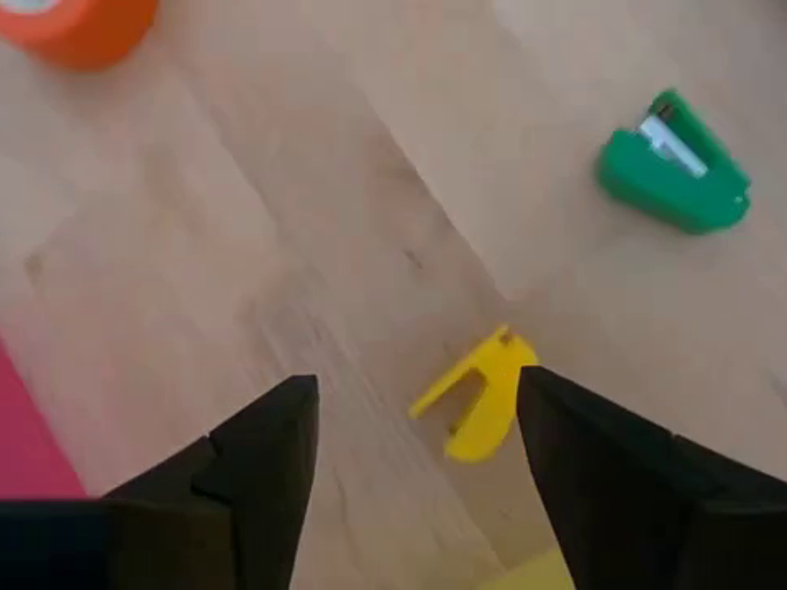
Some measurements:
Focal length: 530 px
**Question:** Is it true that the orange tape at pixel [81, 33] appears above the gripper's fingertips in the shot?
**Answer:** yes

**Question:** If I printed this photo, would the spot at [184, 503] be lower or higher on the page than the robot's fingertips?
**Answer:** lower

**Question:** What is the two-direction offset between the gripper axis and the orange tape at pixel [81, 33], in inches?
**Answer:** left: 4.1in, up: 3.0in

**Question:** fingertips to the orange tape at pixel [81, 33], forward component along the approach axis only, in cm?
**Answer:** approximately 9.6cm

